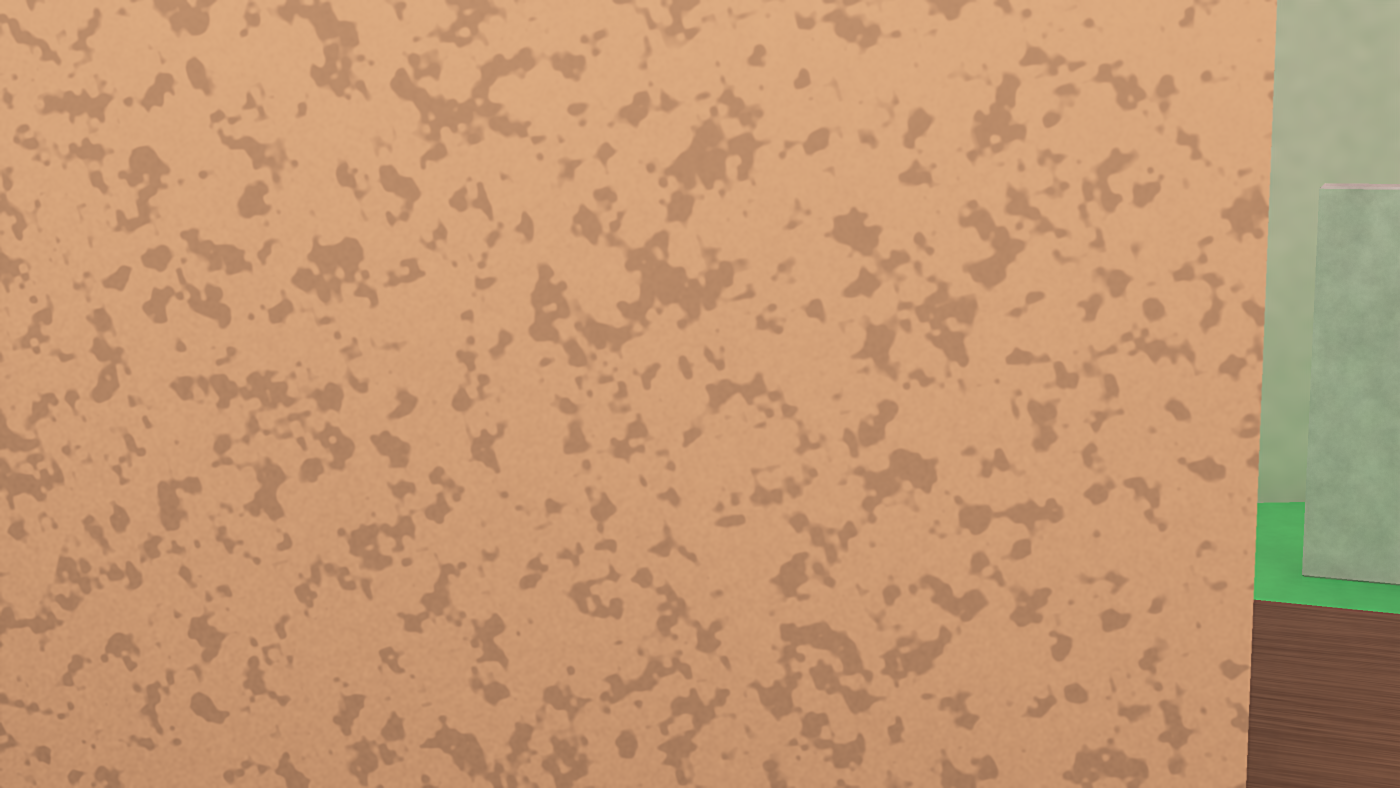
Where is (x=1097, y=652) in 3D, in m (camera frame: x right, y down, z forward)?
(0.034, 0.022, 0.155)

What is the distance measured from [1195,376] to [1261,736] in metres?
0.378

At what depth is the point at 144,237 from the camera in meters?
0.165

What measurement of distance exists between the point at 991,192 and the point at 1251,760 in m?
0.371

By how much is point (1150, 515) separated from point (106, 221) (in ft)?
0.315

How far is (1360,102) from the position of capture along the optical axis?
3.652 meters

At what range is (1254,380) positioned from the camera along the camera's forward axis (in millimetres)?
148

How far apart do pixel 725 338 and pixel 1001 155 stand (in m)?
0.028

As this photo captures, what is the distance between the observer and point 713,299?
15.5 cm

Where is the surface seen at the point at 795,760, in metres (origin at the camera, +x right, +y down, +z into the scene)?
(0.009, 0.033, 0.162)

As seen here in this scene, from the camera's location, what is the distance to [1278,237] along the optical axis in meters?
3.705

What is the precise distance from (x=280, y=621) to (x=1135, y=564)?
0.255 ft

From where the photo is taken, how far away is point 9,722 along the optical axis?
0.582 ft

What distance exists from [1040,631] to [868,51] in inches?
2.01

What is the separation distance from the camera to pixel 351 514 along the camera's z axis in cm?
16.6

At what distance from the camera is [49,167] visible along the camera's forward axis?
165mm

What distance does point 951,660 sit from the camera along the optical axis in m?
0.157

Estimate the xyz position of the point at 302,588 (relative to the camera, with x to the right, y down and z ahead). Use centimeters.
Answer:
(-3.7, 1.8, 16.8)
